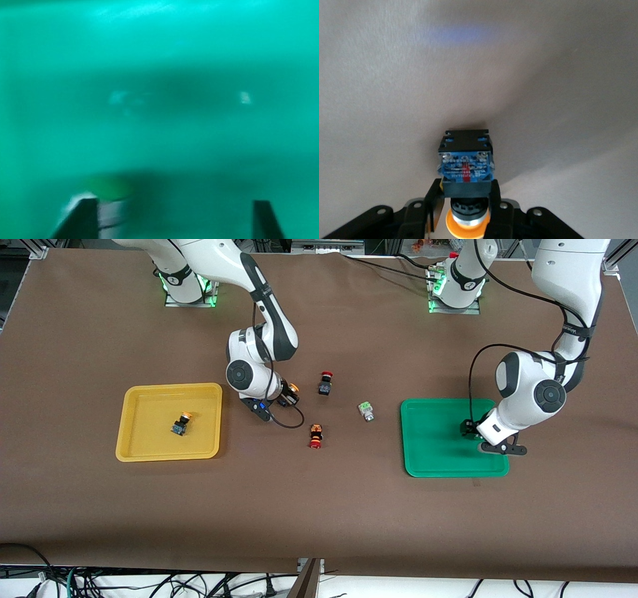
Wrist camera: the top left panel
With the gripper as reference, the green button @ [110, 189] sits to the left.
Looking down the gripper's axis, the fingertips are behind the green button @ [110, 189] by 40 millimetres.
